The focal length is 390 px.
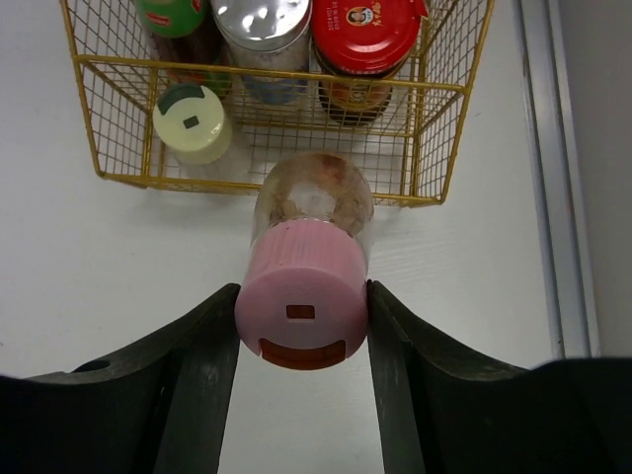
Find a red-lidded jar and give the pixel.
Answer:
(365, 30)

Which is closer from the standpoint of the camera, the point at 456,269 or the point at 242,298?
the point at 242,298

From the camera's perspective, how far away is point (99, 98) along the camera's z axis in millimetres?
398

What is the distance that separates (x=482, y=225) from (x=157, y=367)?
0.400 meters

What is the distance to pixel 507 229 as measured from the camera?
1.364 ft

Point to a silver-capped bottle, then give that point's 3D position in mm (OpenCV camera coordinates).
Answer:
(262, 20), at (-32, -125, 220)

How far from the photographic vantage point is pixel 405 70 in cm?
39.2

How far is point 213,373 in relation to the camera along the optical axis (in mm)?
110

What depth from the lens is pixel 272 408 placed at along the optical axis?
16.14 inches

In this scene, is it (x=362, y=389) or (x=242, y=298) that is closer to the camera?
(x=242, y=298)

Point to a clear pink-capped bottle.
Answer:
(301, 306)

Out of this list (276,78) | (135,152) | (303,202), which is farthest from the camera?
(135,152)

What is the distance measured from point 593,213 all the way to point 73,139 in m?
0.558

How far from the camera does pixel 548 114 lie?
42.0cm

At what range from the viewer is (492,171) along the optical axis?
415 mm

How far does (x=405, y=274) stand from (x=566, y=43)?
12.20 inches

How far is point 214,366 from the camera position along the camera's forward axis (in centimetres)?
11.1

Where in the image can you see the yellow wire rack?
[434,87]

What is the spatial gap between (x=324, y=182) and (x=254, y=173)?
9.56 inches

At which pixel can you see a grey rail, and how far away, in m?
(553,178), 0.418 m

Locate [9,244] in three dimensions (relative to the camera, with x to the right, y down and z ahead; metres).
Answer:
(-0.317, 0.005, 0.396)

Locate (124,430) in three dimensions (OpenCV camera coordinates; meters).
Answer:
(-0.031, 0.030, 0.061)

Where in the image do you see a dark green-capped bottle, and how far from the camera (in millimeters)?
[173, 15], 219 millimeters
